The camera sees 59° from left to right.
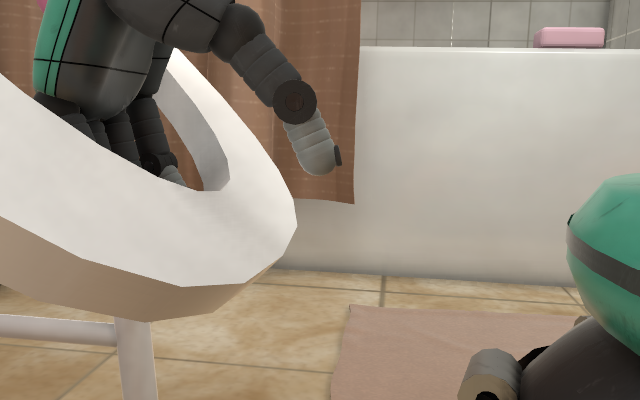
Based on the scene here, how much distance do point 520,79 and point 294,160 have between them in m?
0.40

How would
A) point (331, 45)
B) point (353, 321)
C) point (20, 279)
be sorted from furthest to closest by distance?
point (331, 45), point (353, 321), point (20, 279)

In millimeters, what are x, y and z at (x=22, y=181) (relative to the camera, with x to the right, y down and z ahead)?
(-73, -5, 137)

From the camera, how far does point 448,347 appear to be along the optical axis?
2.256ft

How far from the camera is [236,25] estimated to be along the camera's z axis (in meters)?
0.20

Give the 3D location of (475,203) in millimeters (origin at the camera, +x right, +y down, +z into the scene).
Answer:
(268, 6, 965)

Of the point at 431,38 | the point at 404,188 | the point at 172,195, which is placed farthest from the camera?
the point at 431,38

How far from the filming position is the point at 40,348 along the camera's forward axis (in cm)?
66.4

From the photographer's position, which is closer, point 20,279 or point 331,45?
point 20,279

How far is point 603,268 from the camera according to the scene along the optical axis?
0.633ft

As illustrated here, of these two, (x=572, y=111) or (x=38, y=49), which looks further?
(x=572, y=111)

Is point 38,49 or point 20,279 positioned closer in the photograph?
point 20,279

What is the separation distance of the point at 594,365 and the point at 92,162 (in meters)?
0.20

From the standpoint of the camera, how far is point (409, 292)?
2.995 feet

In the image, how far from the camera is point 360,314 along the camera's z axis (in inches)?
31.15

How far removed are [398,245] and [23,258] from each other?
893 millimetres

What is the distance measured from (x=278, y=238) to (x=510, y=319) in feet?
2.06

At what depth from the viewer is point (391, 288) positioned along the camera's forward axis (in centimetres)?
93.1

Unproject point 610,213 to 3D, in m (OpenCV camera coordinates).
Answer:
(0.108, 0.005, 0.208)

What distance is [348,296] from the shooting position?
0.88 meters

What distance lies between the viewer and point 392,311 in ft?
2.65

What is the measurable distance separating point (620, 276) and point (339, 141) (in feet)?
2.32

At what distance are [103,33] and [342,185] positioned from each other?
2.251ft
